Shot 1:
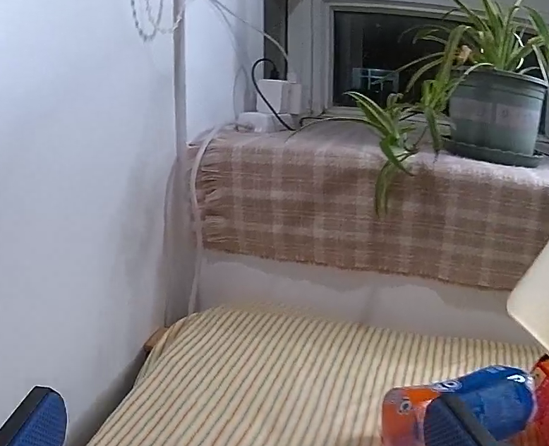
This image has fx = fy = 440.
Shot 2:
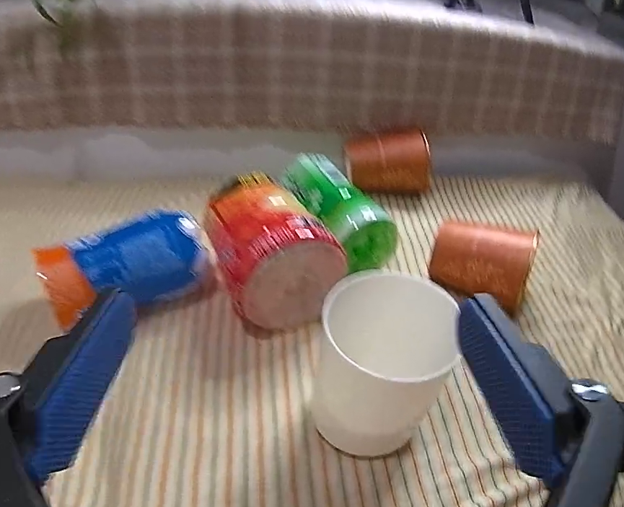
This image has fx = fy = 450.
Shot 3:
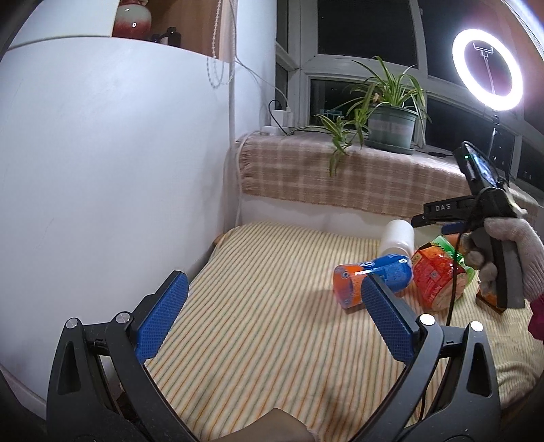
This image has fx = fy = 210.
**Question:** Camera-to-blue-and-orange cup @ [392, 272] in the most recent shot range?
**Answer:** About 0.259m

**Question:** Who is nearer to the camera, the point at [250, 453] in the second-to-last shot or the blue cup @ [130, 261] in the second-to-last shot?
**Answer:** The point at [250, 453] in the second-to-last shot

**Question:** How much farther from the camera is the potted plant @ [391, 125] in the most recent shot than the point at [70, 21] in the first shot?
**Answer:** 0.112m

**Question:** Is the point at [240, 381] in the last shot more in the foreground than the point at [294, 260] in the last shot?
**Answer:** Yes

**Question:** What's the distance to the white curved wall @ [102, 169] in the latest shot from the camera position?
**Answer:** About 0.189m

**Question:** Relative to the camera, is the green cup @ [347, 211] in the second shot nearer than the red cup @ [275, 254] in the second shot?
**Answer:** No

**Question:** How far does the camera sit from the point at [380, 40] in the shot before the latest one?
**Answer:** About 0.406m

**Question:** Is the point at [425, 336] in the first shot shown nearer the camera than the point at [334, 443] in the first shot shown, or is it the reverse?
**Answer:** The point at [334, 443] in the first shot shown

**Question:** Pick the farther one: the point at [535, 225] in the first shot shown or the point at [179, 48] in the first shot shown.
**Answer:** The point at [179, 48] in the first shot shown

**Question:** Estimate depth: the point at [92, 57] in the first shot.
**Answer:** About 0.344m

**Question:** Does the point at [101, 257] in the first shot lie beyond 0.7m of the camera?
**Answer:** No

